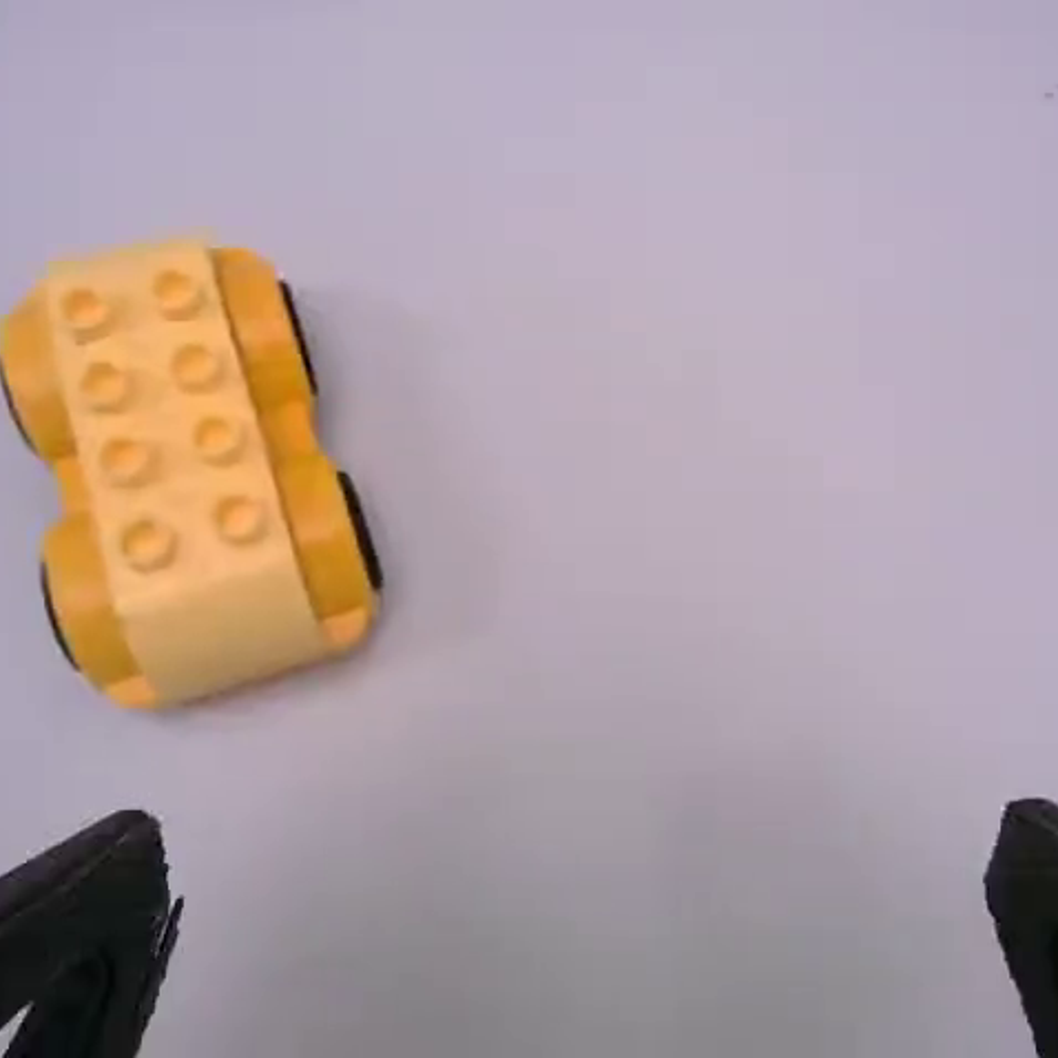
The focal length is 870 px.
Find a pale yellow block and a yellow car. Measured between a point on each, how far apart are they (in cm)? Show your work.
Pale yellow block: at (173, 465), depth: about 16.0 cm
Yellow car: at (209, 554), depth: about 15.7 cm
Difference across the image: about 1.8 cm
Depth difference = 16.0 - 15.7 = 0.3 cm
Straight-line distance = sqrt(difference across the image^2 + depth difference^2) = sqrt(1.8^2 + 0.3^2) = 1.8 cm
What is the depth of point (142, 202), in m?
0.217
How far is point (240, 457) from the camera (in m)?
0.162
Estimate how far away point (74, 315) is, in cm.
16.4
